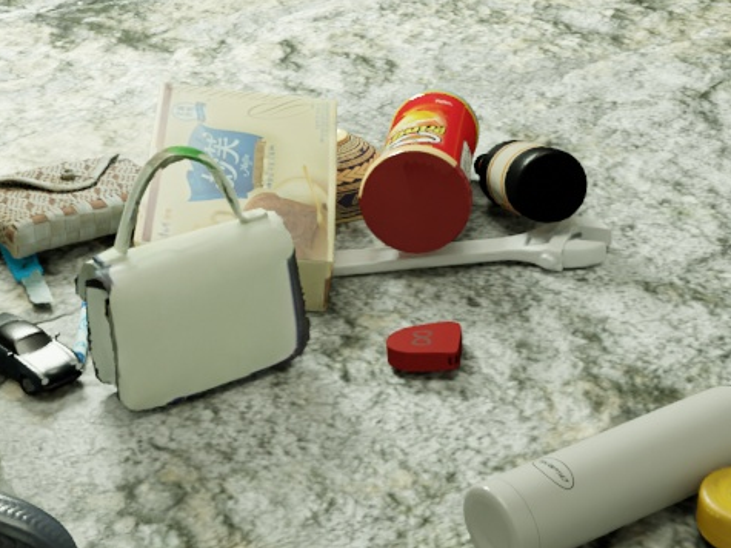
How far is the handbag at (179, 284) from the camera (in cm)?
98.4
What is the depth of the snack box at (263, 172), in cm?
113.9
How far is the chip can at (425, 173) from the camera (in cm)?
118.4
